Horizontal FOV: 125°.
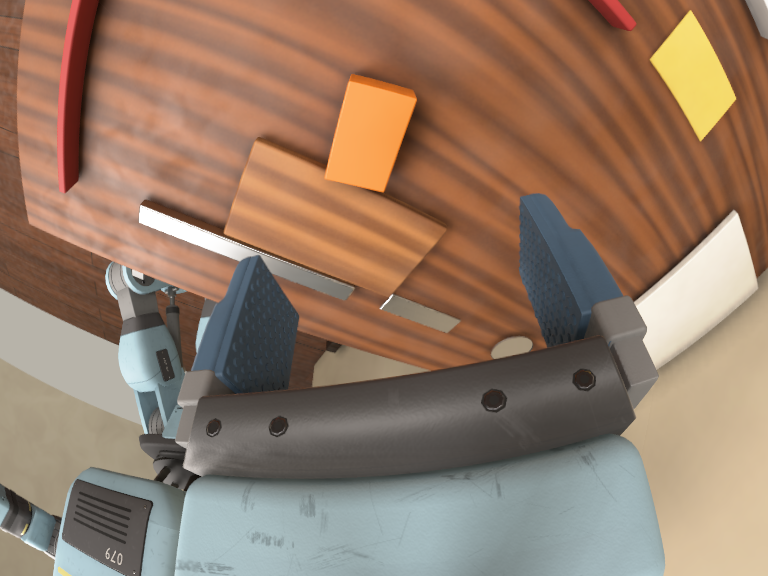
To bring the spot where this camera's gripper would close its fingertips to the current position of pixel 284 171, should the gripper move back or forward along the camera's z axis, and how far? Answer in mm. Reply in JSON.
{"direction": "forward", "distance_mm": 70}

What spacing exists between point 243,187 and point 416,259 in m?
0.13

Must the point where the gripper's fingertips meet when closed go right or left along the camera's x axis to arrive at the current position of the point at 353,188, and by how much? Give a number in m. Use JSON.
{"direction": "left", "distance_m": 0.023}

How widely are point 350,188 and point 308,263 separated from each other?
0.07m

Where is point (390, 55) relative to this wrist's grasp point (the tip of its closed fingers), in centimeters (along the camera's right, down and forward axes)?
(-0.1, -11.5, 2.8)

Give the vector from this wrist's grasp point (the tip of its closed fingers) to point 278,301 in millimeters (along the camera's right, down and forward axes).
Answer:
(-45, 15, 2)

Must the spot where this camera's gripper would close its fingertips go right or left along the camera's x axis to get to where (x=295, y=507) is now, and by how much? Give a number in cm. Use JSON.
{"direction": "left", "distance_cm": 2.0}

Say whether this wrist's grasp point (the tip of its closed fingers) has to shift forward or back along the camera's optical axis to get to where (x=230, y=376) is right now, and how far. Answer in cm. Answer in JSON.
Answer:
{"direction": "back", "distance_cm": 3.7}

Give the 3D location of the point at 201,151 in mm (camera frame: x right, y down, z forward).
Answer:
(-117, -88, 193)

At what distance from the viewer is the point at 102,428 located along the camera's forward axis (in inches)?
107.21

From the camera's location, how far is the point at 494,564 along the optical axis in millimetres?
39

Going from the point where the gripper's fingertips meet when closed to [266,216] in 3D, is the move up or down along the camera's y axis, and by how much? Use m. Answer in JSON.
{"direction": "up", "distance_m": 0.039}

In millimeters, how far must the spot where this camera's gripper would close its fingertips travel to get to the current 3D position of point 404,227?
109

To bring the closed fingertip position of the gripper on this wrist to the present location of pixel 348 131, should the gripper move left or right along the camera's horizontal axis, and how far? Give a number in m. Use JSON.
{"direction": "left", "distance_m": 0.023}

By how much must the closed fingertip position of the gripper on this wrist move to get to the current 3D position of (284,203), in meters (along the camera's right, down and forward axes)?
(-0.069, -0.045, 0.087)

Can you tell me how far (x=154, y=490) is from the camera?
442 millimetres

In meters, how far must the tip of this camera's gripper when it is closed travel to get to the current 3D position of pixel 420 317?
0.19

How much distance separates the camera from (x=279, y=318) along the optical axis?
132 mm

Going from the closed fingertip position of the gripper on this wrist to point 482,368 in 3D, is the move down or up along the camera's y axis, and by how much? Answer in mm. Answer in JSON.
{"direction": "down", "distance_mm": 25}

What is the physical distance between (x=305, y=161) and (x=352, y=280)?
10.3cm
